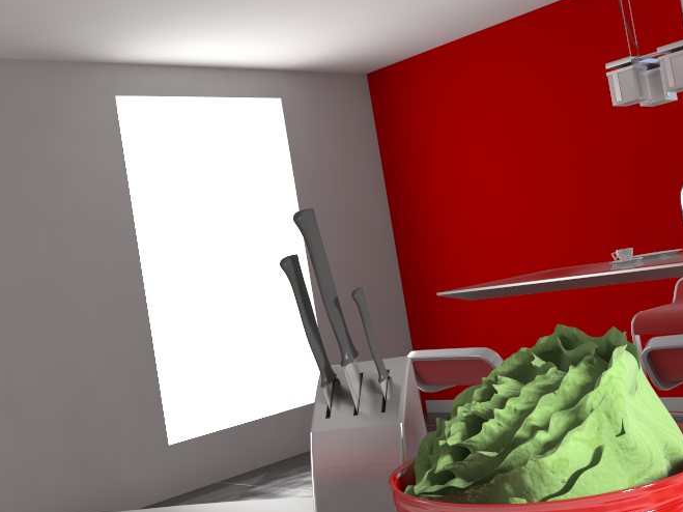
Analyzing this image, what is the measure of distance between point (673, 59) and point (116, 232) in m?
3.37

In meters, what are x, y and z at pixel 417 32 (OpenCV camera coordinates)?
(0.49, -1.46, 5.96)

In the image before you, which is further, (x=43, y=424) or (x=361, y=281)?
(x=361, y=281)

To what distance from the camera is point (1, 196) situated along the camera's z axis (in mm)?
4924

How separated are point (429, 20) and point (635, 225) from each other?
70.1 inches

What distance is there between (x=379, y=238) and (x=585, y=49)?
207 centimetres

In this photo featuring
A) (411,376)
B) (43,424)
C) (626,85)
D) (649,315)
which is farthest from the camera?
(43,424)

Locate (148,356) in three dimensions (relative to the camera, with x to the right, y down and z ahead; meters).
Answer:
(-1.13, 0.59, 5.42)

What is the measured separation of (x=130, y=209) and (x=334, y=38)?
1.67m

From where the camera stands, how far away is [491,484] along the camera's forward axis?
585 millimetres

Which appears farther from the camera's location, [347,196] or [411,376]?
[347,196]

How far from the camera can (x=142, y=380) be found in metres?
5.37

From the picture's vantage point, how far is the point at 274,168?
6.50 m

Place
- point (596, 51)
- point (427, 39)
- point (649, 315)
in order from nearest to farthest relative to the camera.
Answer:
point (649, 315) < point (596, 51) < point (427, 39)

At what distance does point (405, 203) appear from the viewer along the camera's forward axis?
6.85 metres

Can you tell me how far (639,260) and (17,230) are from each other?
128 inches

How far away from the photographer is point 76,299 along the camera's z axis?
16.9ft

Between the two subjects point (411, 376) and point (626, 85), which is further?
point (626, 85)

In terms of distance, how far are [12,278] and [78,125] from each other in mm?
973

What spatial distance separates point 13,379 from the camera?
486 cm

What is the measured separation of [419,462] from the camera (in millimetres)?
698

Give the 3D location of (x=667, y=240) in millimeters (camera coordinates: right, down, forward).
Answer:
(1914, -89, 5397)

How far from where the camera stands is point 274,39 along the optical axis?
5.56 m
